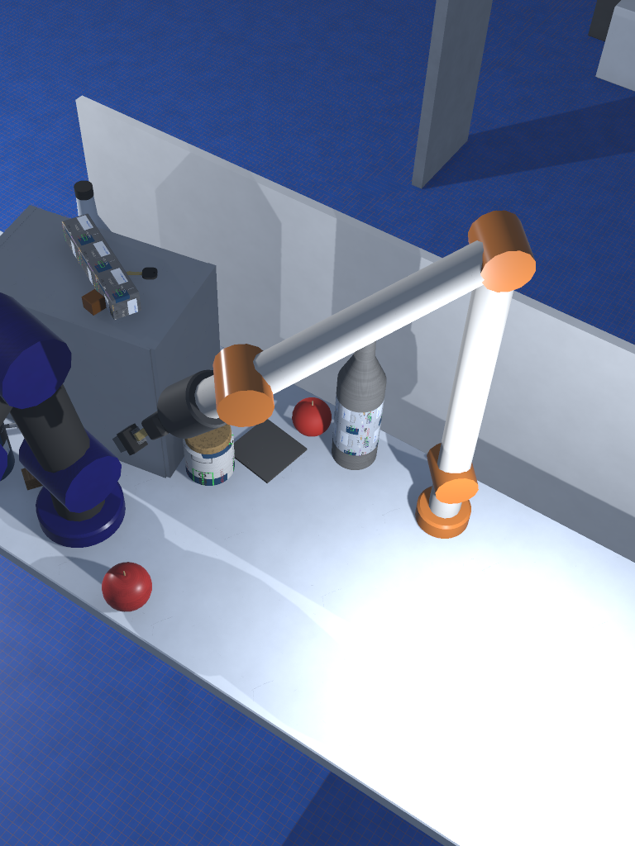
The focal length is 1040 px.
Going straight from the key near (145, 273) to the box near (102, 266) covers 0.07 m.
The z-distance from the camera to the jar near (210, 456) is 1.63 m.
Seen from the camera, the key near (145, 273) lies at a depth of 1.55 m.
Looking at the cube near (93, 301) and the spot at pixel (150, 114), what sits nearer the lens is the cube near (93, 301).
